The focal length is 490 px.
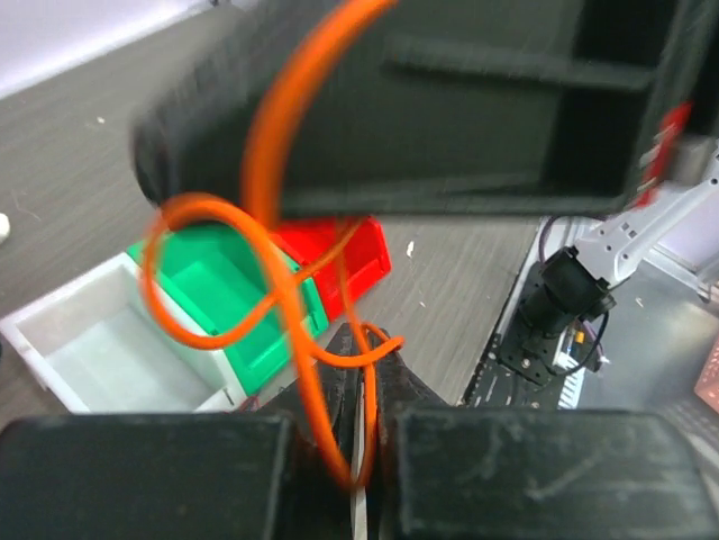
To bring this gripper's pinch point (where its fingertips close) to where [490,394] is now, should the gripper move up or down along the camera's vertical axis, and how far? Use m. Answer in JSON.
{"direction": "down", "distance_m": 0.131}

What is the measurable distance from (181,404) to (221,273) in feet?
0.527

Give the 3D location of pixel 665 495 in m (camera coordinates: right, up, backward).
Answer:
(0.020, -0.015, -0.031)

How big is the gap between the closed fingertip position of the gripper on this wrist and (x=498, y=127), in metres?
0.086

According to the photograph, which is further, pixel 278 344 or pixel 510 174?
pixel 278 344

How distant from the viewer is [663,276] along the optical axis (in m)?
0.803

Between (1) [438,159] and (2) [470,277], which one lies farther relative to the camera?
(2) [470,277]

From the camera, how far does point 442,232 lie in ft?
2.359

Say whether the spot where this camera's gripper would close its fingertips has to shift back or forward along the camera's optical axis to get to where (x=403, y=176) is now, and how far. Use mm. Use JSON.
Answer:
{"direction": "back", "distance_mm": 77}

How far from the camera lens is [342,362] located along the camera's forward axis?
0.107 meters

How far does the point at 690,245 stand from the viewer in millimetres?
829

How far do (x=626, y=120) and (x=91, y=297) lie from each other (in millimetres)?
489

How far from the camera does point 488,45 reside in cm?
7.1

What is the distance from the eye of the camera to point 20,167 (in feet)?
1.919

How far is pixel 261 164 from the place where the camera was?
63 millimetres

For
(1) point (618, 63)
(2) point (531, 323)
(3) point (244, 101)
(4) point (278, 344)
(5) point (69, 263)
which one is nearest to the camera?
(3) point (244, 101)

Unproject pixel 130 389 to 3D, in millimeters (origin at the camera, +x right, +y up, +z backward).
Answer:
(-222, -116, -473)

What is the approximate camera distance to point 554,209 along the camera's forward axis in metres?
0.086

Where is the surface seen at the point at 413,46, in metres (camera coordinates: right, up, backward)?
(0.007, 0.030, -0.065)

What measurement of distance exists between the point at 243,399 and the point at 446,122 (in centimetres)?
44.0

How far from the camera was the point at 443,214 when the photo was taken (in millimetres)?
79

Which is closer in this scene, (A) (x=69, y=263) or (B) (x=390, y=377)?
(B) (x=390, y=377)

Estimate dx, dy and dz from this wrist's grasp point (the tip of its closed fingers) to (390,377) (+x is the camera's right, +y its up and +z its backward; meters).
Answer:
(0.006, -0.003, 0.052)

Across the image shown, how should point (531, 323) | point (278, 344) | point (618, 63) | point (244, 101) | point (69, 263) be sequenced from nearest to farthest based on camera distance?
1. point (244, 101)
2. point (618, 63)
3. point (278, 344)
4. point (69, 263)
5. point (531, 323)

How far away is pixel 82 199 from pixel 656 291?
2.773 ft

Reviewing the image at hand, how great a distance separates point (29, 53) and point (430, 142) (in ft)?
2.619
